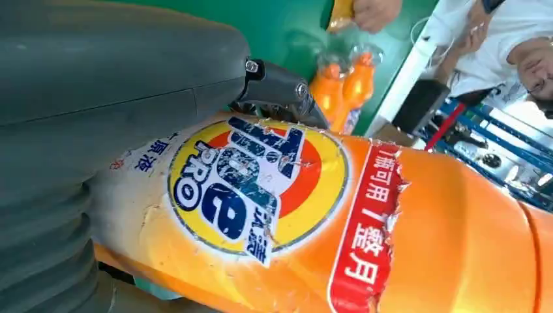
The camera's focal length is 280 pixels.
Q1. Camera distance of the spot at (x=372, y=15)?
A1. 441 mm

